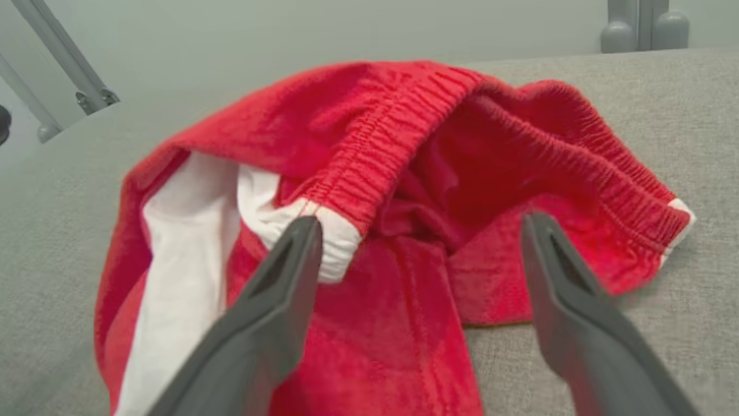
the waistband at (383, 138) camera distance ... 0.140 meters
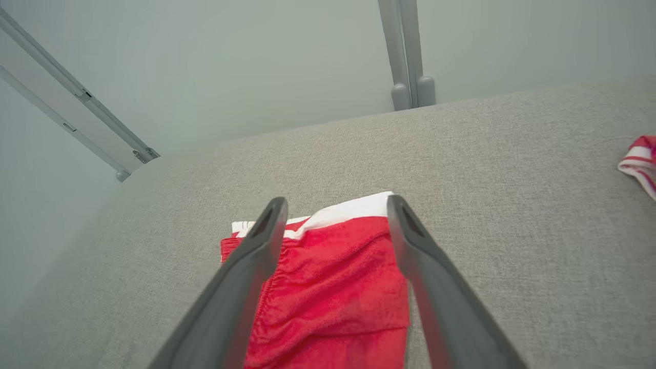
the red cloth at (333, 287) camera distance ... 0.155 meters
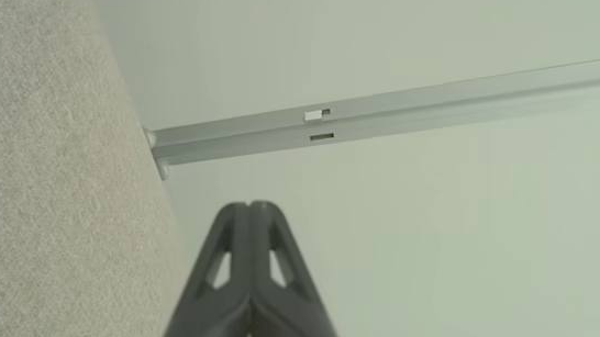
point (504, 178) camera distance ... 0.788 meters
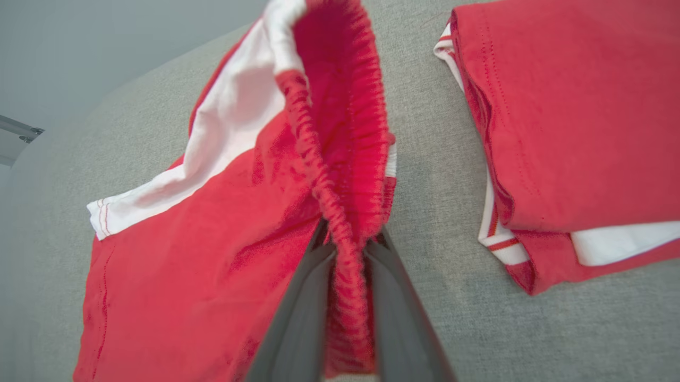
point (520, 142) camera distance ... 0.125 meters
